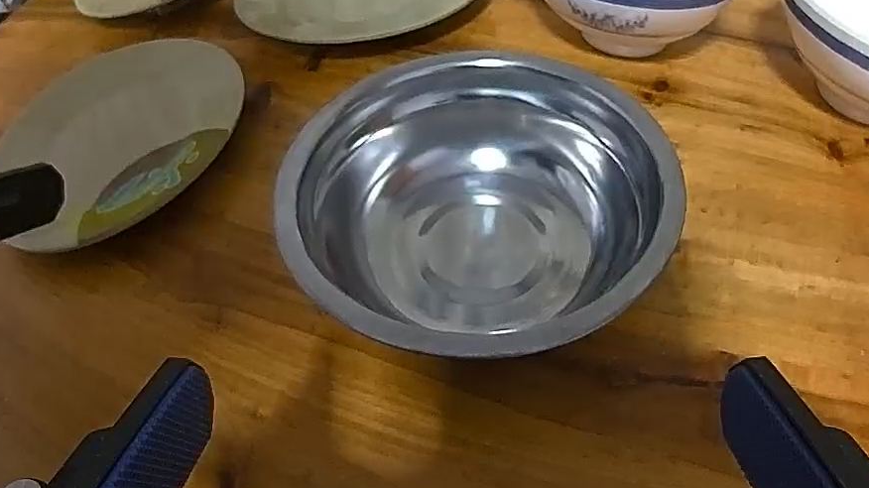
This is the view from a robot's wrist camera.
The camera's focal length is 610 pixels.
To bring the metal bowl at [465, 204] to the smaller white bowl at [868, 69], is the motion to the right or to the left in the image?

Right.

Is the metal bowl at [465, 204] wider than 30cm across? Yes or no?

No.

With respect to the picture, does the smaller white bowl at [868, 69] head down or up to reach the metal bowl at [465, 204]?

Down.

